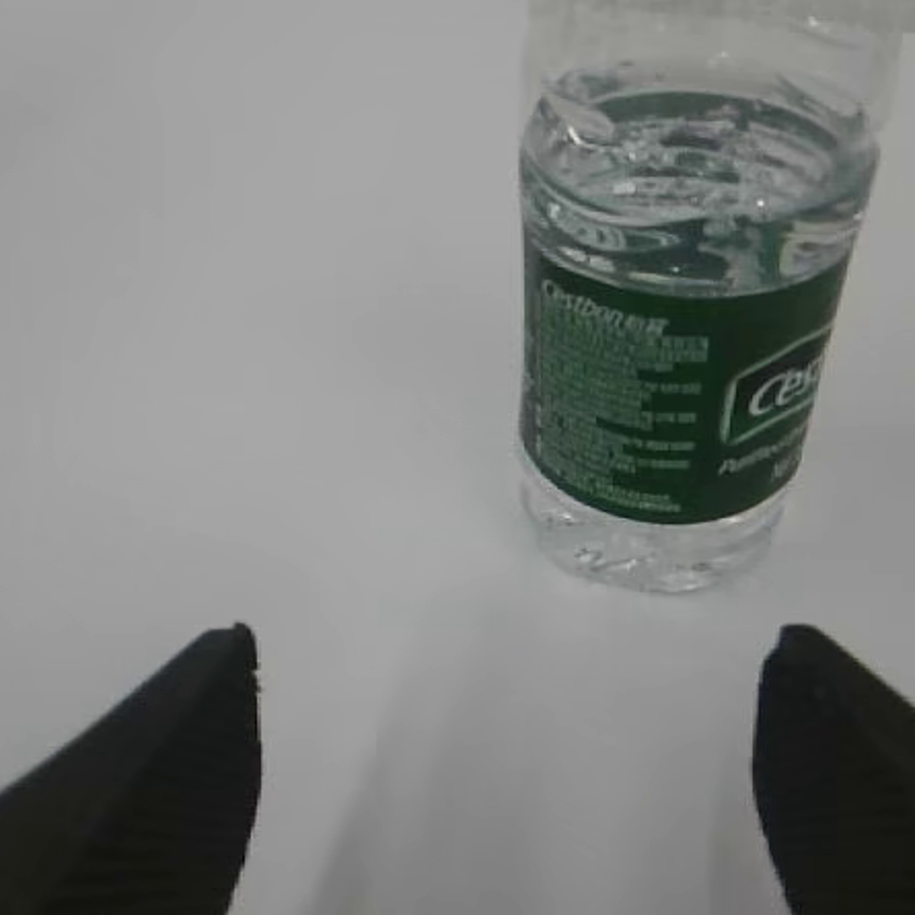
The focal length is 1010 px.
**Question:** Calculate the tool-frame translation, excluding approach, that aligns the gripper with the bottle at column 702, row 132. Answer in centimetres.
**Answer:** right 3.2 centimetres, up 5.4 centimetres

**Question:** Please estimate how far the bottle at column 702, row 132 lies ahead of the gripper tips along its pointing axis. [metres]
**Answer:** about 0.062 metres

